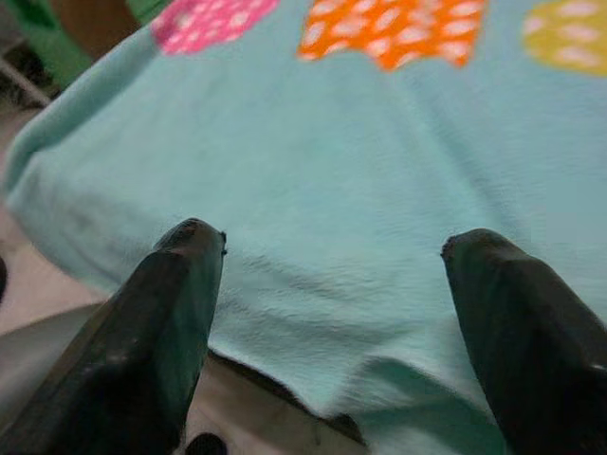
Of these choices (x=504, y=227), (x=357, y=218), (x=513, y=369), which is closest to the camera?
(x=513, y=369)

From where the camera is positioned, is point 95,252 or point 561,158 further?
point 95,252

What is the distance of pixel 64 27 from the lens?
837mm

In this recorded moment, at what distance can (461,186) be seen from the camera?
169 mm

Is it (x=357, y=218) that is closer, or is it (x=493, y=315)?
(x=493, y=315)

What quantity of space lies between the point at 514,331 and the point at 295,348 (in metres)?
0.097

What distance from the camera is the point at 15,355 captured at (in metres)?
0.270

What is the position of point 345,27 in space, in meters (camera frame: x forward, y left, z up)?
(0.271, -0.030, 0.139)

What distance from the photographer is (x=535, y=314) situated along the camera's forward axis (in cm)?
6.5

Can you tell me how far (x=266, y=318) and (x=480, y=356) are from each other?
0.099 metres

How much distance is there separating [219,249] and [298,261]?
0.221 feet

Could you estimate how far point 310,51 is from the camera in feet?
0.876

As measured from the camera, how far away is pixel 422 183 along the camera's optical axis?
0.577 ft

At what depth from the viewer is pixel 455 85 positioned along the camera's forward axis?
211 mm

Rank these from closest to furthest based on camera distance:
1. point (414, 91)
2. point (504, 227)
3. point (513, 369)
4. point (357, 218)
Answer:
point (513, 369) → point (504, 227) → point (357, 218) → point (414, 91)

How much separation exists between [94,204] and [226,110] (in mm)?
100

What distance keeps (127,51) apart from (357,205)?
10.07 inches

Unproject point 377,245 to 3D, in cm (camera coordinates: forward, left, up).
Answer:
(16.1, -3.1, -0.8)

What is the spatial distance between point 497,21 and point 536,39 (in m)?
0.029

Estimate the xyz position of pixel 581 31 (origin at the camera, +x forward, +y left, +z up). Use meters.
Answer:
(0.217, -0.156, 0.108)

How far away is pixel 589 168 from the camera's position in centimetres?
15.8

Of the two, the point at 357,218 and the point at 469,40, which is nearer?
the point at 357,218

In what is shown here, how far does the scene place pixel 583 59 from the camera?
0.668 ft
